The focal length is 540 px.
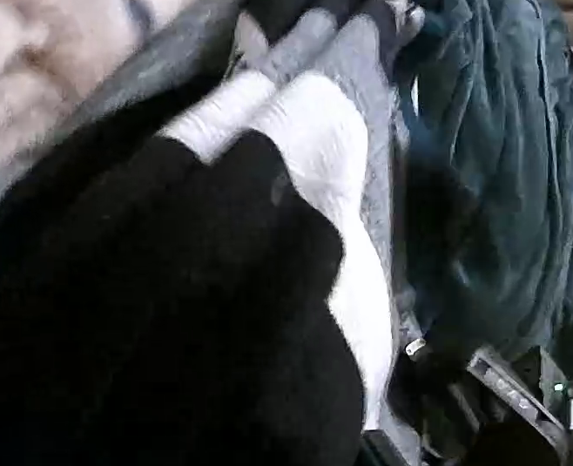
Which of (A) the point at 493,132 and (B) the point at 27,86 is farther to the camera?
(A) the point at 493,132

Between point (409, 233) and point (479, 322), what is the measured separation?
0.329 ft

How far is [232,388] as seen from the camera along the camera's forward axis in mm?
80

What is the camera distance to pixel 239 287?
0.09 metres

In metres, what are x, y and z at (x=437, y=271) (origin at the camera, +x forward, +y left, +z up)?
(0.443, -0.130, -0.030)

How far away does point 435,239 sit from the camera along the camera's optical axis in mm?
445

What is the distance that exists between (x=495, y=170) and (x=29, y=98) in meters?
0.43

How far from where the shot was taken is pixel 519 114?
520mm

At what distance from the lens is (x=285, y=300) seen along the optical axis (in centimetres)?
9.0

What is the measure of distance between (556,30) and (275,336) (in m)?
0.91

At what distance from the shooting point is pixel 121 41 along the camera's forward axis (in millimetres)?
143

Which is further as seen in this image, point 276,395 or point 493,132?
point 493,132

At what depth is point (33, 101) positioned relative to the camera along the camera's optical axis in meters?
0.12

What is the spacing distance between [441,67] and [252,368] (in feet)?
1.45

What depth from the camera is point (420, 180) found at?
44.7cm

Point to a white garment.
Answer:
(331, 151)

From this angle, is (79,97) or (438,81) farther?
(438,81)

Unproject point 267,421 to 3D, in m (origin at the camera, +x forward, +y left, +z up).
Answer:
(0.079, 0.002, -0.029)
